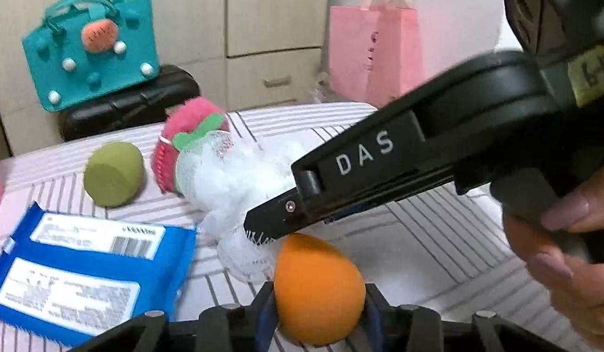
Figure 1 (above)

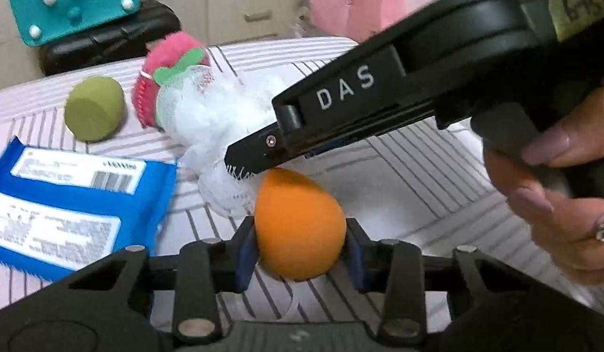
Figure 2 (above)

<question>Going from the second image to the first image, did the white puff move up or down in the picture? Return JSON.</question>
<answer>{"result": "down"}</answer>
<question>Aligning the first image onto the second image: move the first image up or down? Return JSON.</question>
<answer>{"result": "up"}</answer>
